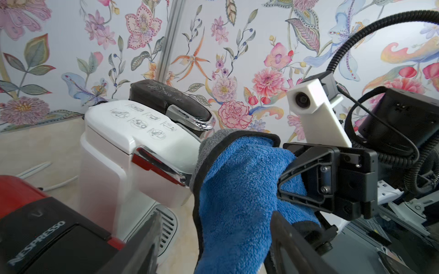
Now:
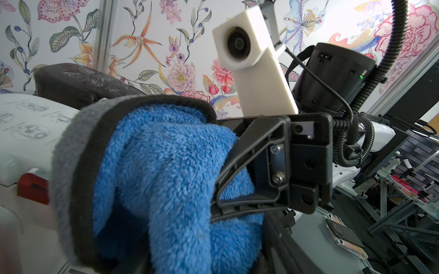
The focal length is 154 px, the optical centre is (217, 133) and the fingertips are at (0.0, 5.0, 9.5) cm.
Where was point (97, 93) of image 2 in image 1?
[168, 101]
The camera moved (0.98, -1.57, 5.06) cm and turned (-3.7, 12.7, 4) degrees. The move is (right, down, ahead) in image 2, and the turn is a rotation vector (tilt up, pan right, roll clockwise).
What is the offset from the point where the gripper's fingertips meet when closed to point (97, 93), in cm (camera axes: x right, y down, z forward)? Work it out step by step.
Same point in image 1: (168, 101)
Lens distortion: small
With the camera's turn undone = (168, 101) rotated by (3.7, -12.7, -4) degrees = (123, 92)
Parallax in x = 123 - 97 = 26 px
Pixels from centre = 123 - 217 = -94 px
Depth = (focal length * move right - pixels from centre * move ahead) / parallax = (154 * 0.98 - (-94) * 5.06) / 26 = (150.92 - (-475.64)) / 26 = 626.56 / 26 = 24.1 cm
Right of the camera ~ -18.8 cm
Down from the camera ~ -5.8 cm
Offset = (right, down, depth) - fingertips = (-18.8, -5.8, 24.1) - (0.0, 5.0, 9.5) = (-18.8, -10.8, 14.6) cm
Is that point where the fingertips would close? no
